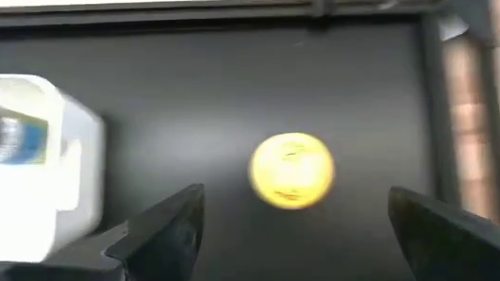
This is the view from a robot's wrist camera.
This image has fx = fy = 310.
camera-to-yellow lid distance - 198 millimetres
